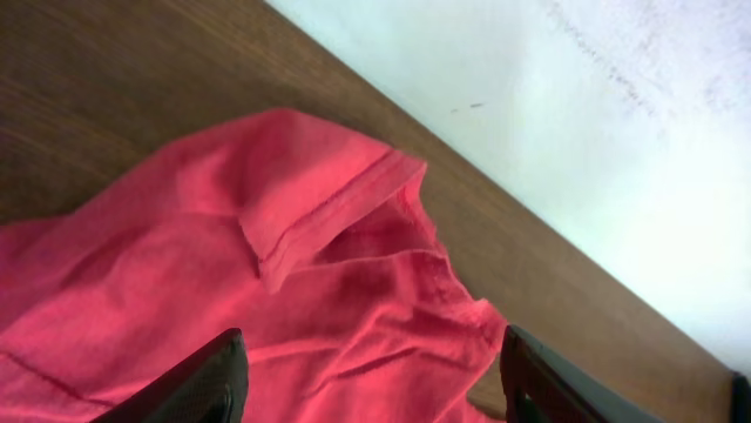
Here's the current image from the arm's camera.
How much space is there between your fingertips and the red cloth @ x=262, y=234? No need to be exact. Spell it out.
=> six centimetres
